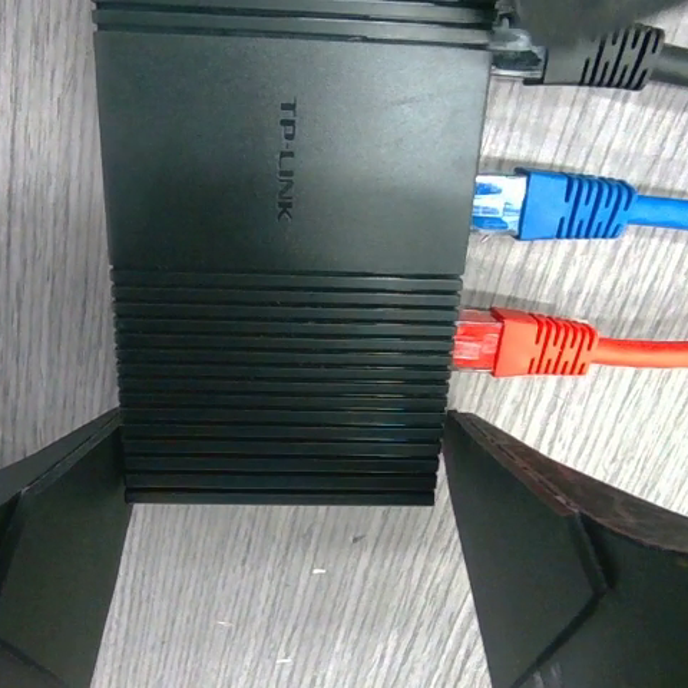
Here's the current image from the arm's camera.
Estimate how much forward motion is left before the fingertips come level with the black TP-LINK switch at (x=291, y=111). Measure in millimetres. Tell me briefly.
About 13 mm.
Would the tool's pointing direction hit within 31 mm of the black TP-LINK switch at (x=291, y=111)?
no
